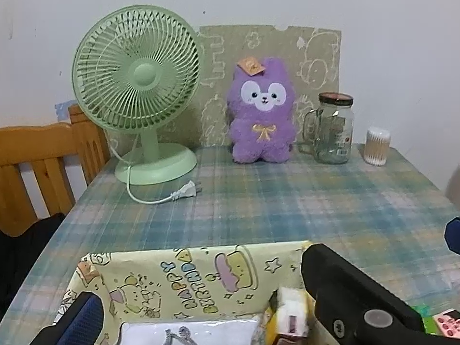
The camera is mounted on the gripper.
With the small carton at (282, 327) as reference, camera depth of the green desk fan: farther.
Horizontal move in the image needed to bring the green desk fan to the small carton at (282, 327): right.
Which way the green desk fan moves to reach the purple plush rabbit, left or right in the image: right.
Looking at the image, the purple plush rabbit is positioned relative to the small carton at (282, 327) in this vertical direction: up.
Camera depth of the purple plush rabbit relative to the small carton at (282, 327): farther.
